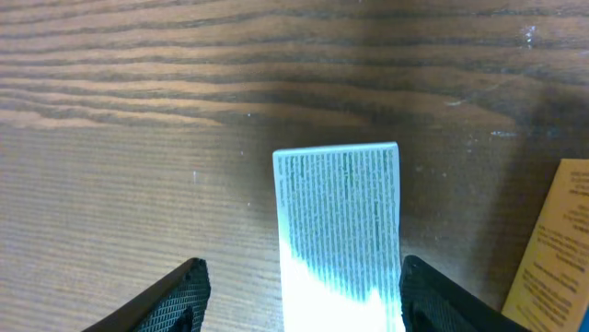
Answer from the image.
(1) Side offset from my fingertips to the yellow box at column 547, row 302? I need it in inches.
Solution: 3.5 in to the right.
